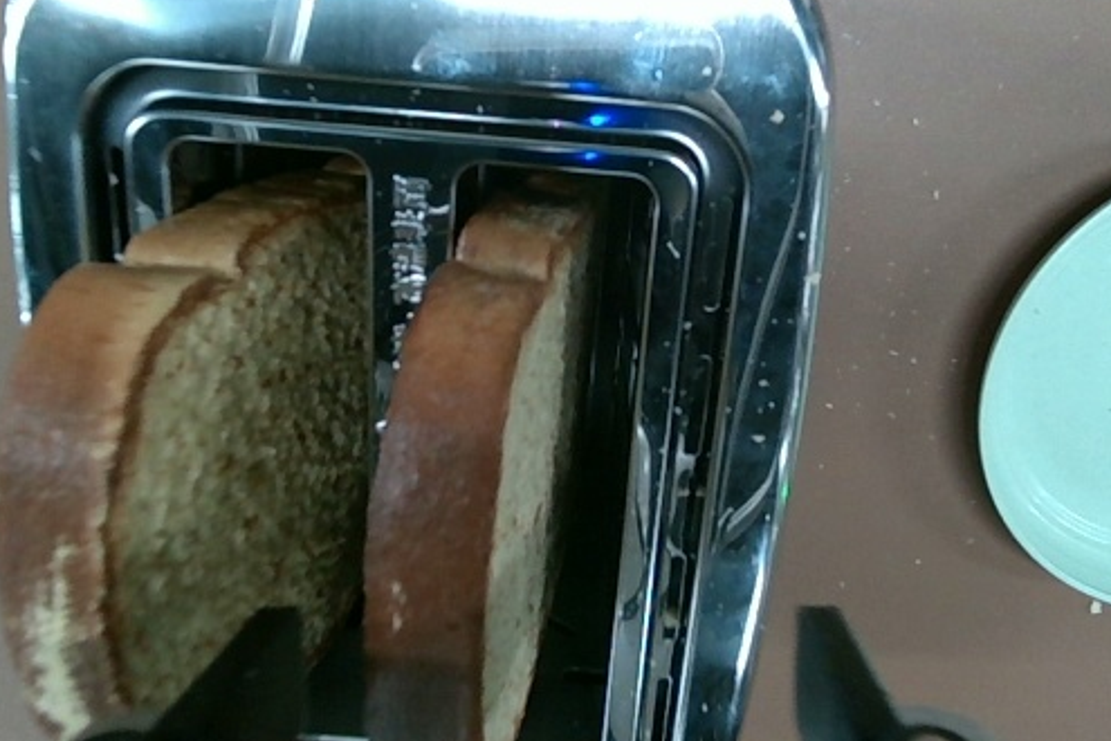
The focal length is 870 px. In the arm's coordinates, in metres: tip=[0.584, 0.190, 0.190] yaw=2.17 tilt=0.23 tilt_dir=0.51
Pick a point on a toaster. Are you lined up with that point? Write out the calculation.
Toaster: pixel (746, 200)
Where the gripper would land: (553, 612)
Error right in the picture ≈ 0.036 m
Error up in the picture ≈ 0.078 m
Picture right, in the arm's axes = (cos(yaw), sin(yaw)) = (cos(2.17), sin(2.17)) = (-0.564, 0.826)
Picture up, in the arm's axes = (-sin(yaw), cos(yaw)) = (-0.826, -0.564)
Move = error right · picture right + error up · picture up = 0.036 · (-0.564, 0.826) + 0.078 · (-0.826, -0.564) = (-0.085, -0.014) m
Target = tip + move = (0.584, 0.190) + (-0.085, -0.014) = (0.499, 0.176) m
Distance to move = √((-0.085)² + (-0.014)²) = 0.086 m
Lined up (within 0.02 m)? 0.086 ≥ 0.02, so no
